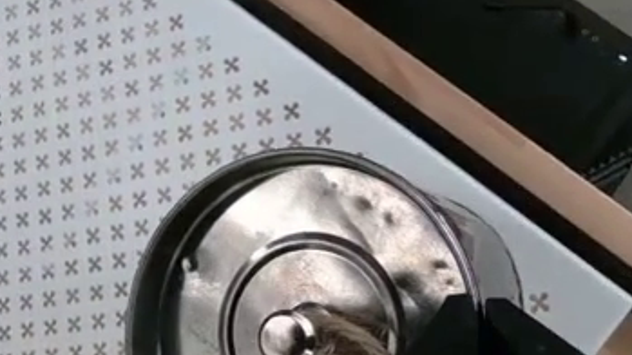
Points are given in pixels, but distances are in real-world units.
The point at 603,55 and the point at 277,263 are 661 millimeters apart.
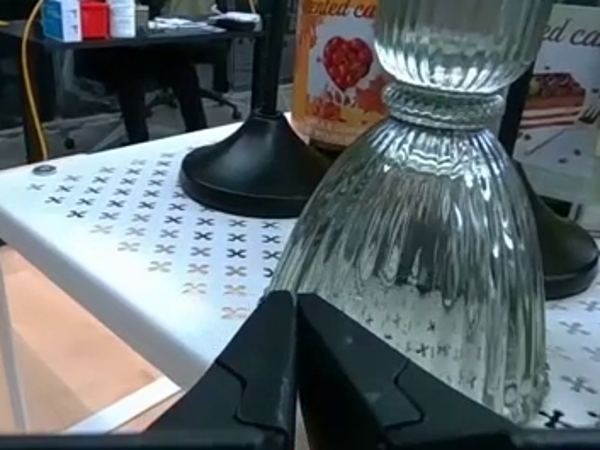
The point at 150,253 and the point at 573,269 are 126 millimeters apart.
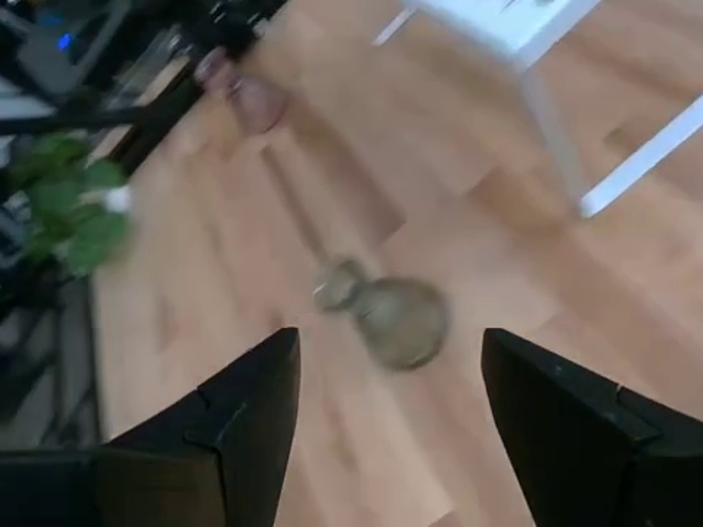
The point at 612,353 and the point at 633,188 are 107 millimeters apart.
